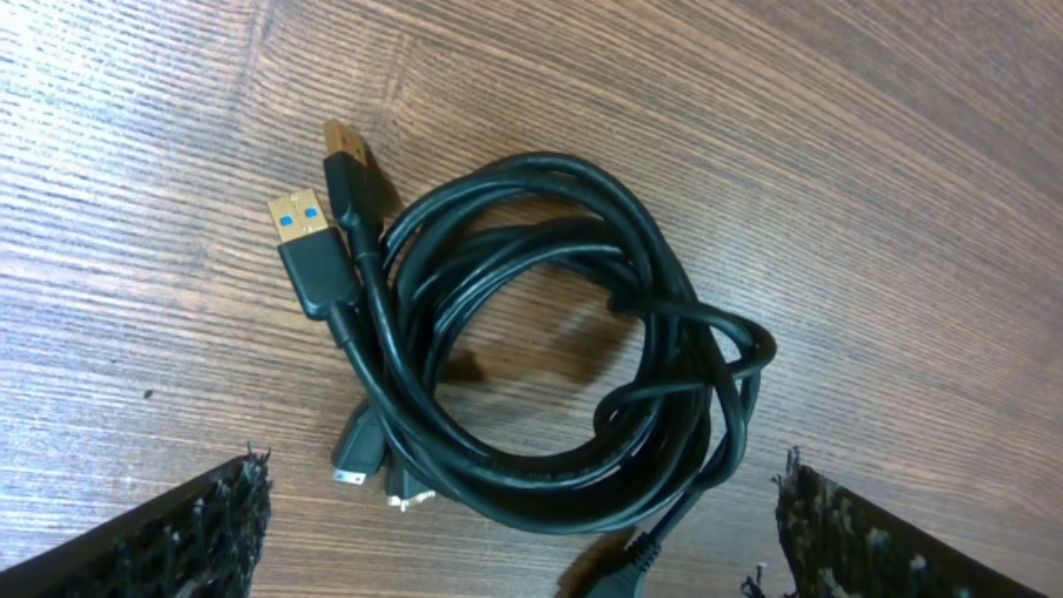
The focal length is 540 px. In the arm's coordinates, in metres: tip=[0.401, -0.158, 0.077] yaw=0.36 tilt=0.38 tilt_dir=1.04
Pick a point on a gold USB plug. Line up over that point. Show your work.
Gold USB plug: pixel (296, 213)
Spot straight below the gripper: (456, 361)
Offset right in the image ≈ -0.041 m
Offset up in the image ≈ 0.045 m
Image right, in the arm's axes = (cos(yaw), sin(yaw)) = (cos(0.36), sin(0.36)) = (0.936, 0.352)
Image up, in the arm's axes = (-sin(yaw), cos(yaw)) = (-0.352, 0.936)
Move = offset right × image right + offset up × image up = -0.041 × (0.936, 0.352) + 0.045 × (-0.352, 0.936) = (-0.054, 0.028) m
New position = tip + move = (0.401, -0.158) + (-0.054, 0.028) = (0.347, -0.130) m
Distance to move = √((-0.054)² + 0.028²) = 0.061 m
Lined up before moving (within 0.02 m)? 0.061 ≥ 0.02, so no
